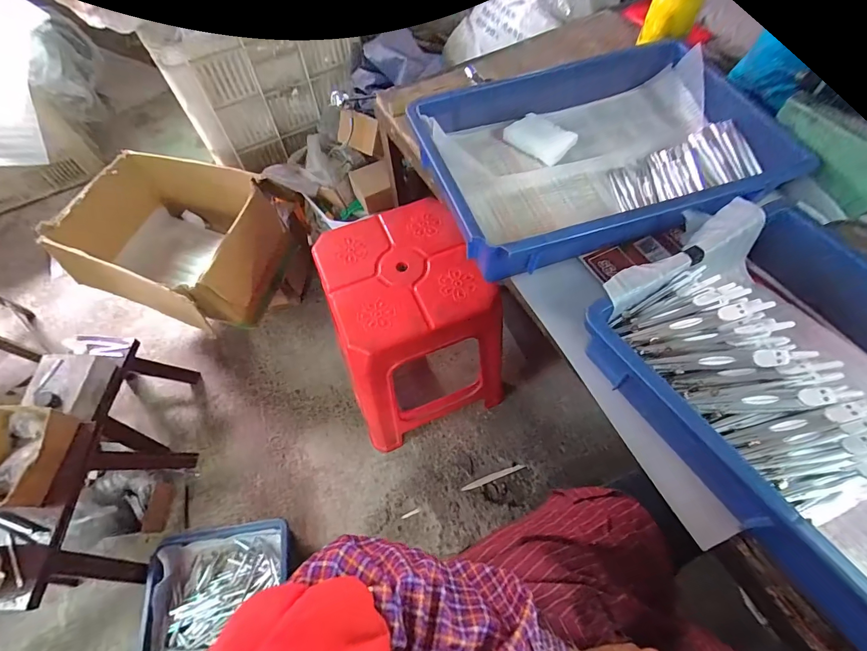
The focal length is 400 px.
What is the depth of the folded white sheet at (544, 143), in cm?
56.6
